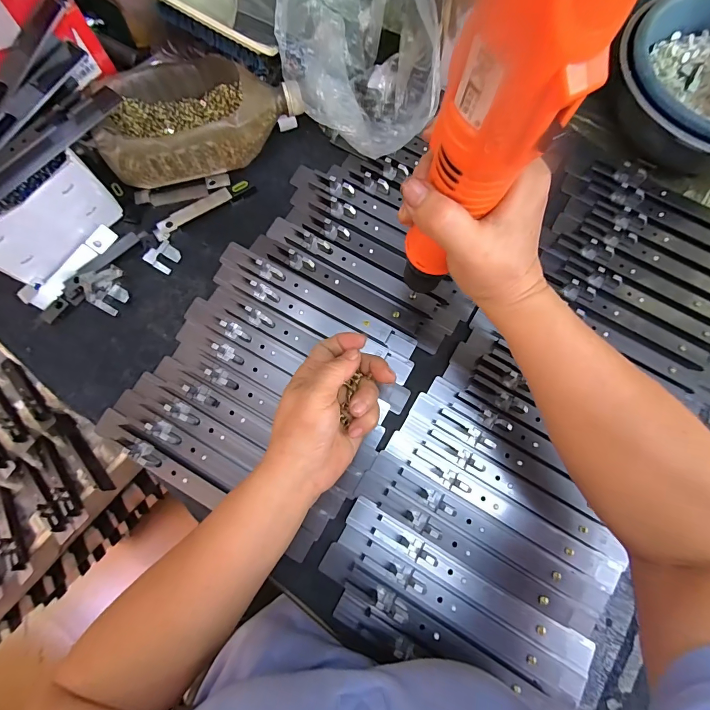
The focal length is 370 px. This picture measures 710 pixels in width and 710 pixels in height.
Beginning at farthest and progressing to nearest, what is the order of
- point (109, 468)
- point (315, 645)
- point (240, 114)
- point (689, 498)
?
point (109, 468)
point (240, 114)
point (315, 645)
point (689, 498)

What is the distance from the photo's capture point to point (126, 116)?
388 millimetres

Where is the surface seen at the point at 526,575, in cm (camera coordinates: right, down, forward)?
(13.7, 17.6, 29.5)

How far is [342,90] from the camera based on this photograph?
367 millimetres

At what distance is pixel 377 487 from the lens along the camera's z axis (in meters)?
0.321

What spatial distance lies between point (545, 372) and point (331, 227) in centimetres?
25.0

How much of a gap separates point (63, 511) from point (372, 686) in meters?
0.591

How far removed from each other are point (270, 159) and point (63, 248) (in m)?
0.231

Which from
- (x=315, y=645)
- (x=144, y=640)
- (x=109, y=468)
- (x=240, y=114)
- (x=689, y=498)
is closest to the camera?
(x=689, y=498)

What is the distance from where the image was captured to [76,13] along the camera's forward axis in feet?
1.235

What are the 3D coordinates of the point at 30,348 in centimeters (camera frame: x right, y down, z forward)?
(-31.1, -0.6, 35.4)

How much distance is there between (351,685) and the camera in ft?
0.729

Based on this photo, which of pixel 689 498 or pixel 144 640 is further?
pixel 144 640

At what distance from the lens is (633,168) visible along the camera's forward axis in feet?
1.295

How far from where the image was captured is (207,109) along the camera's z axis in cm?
41.3

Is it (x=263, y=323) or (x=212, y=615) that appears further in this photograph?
(x=263, y=323)

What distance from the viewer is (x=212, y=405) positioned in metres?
0.328

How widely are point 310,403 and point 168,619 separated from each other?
0.162 meters

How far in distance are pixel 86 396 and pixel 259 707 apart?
0.939 ft

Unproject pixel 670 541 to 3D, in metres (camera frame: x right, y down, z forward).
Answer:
(0.172, 0.102, 0.202)

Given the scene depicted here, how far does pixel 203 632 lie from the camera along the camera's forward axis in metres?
0.244

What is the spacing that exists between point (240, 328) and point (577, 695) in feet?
1.329

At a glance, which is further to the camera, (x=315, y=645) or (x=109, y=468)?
(x=109, y=468)
